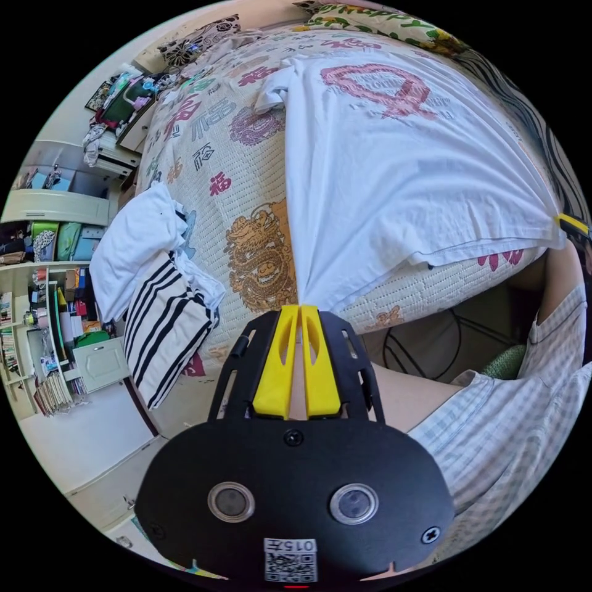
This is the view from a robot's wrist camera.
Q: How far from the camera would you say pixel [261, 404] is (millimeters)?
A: 62 mm.
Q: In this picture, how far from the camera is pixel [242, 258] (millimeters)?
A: 270 mm.
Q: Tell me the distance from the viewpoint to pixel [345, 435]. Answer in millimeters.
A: 46 mm.
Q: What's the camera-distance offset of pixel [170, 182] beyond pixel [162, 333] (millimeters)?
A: 44 mm.
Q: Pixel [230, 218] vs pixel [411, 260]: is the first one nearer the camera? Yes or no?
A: No.
